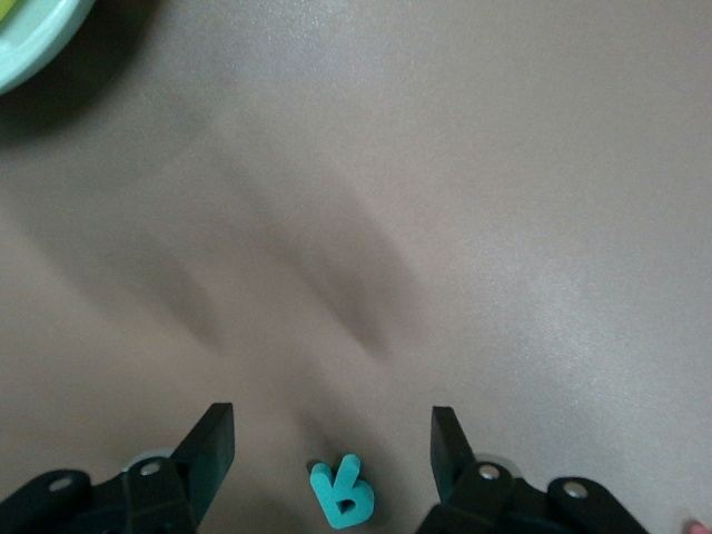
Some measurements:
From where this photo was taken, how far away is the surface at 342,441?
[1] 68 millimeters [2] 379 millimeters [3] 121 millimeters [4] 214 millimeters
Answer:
[4] 214 millimeters
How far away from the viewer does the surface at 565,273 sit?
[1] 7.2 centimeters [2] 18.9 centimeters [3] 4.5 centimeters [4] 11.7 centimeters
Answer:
[2] 18.9 centimeters
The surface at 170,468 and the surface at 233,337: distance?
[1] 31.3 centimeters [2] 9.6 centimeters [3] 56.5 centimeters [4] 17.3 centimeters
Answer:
[2] 9.6 centimeters
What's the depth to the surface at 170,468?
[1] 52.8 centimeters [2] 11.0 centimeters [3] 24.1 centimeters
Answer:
[2] 11.0 centimeters
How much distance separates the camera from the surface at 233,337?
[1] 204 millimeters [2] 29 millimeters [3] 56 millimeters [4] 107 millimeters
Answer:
[1] 204 millimeters
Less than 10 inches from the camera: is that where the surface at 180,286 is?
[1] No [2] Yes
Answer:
[2] Yes
